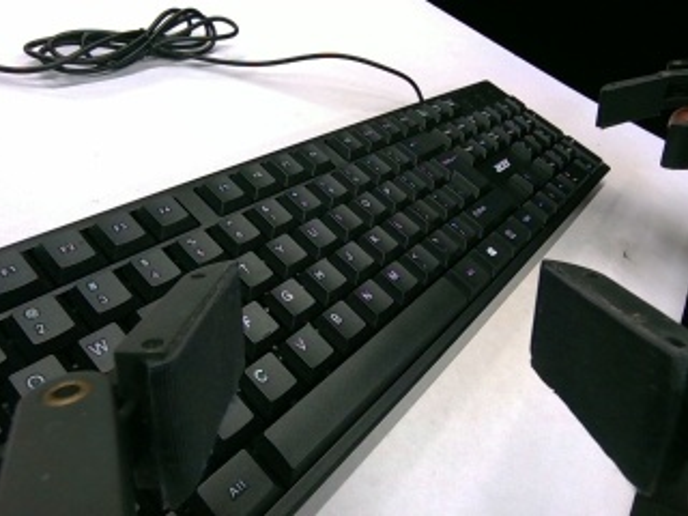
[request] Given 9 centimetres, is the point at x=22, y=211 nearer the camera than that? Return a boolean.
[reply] false
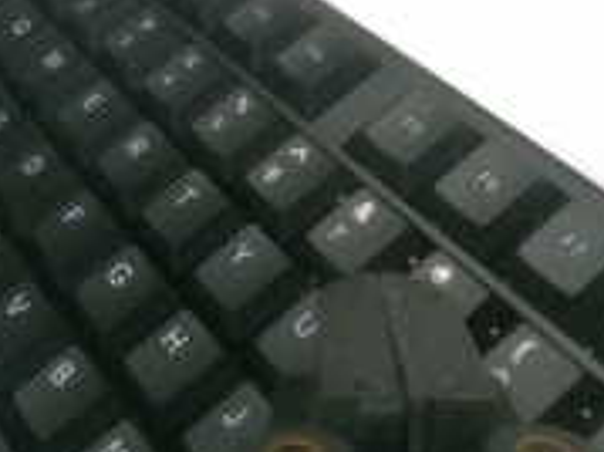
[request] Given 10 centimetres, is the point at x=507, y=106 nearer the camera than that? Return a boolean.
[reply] false
